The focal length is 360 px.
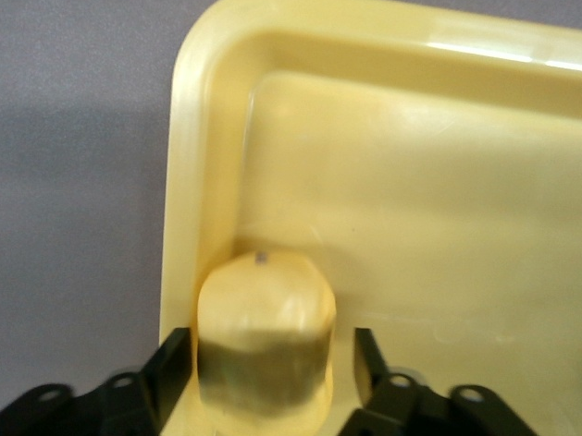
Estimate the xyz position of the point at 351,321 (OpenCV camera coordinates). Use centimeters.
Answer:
(3.2, 5.5, 18.8)

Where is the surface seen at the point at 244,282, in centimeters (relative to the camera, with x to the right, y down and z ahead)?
(-1.9, 2.6, 14.6)

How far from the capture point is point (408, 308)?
7.23 inches

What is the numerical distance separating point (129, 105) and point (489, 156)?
169 mm

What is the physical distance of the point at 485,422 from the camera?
90 millimetres

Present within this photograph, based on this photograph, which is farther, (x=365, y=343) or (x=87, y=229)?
(x=87, y=229)

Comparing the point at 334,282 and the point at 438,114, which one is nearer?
the point at 438,114

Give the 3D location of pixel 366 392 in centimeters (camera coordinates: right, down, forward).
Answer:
(2.7, 6.1, 12.4)

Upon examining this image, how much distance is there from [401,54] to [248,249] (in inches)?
4.42

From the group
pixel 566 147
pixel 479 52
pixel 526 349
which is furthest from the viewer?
pixel 526 349

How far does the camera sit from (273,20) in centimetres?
13.3

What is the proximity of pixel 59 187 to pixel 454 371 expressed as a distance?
22.9 cm

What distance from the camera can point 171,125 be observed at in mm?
149

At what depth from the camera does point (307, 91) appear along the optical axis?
162 mm

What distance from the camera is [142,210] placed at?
184 millimetres

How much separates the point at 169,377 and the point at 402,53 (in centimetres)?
14.8

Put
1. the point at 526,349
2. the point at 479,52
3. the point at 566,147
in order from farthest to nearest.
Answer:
1. the point at 526,349
2. the point at 566,147
3. the point at 479,52

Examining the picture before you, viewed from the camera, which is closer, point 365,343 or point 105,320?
point 365,343

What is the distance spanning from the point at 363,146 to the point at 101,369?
0.195m

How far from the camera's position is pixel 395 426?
8.3 cm

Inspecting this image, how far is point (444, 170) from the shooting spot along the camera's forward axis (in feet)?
0.539

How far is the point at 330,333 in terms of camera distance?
154 millimetres

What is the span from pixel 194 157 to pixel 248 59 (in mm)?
47
